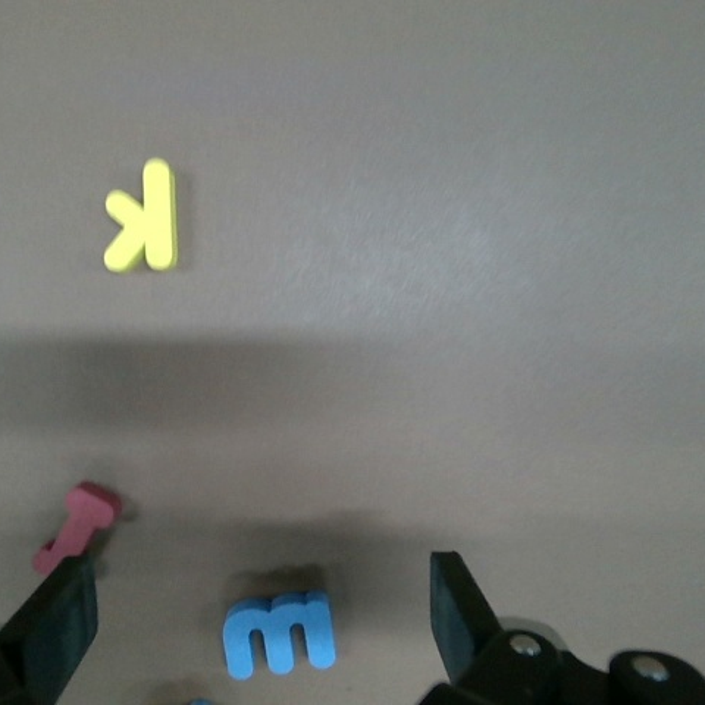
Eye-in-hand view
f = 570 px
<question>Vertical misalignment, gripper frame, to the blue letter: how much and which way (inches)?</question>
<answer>In the eye-in-hand camera, the up/down gap between the gripper's aim and the blue letter is 1.4 in down.</answer>
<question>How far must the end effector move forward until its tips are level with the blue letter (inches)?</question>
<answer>The blue letter lies ahead of the gripper tips, along the gripper axis, by 0.8 in.</answer>
